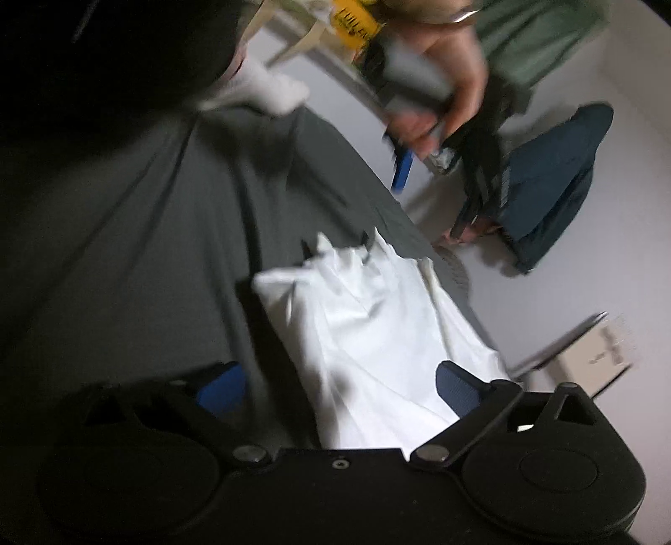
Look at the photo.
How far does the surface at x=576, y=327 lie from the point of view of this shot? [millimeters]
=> That's 1285 millimeters.
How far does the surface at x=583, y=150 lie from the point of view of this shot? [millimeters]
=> That's 938 millimeters.
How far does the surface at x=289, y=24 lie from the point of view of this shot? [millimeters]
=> That's 423 millimeters.
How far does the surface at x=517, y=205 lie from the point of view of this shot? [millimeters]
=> That's 1076 millimeters.
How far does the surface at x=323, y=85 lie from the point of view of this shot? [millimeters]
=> That's 631 millimeters.
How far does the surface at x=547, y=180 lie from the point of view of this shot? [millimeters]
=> That's 1012 millimeters.
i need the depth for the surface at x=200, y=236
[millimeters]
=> That's 189 millimeters.
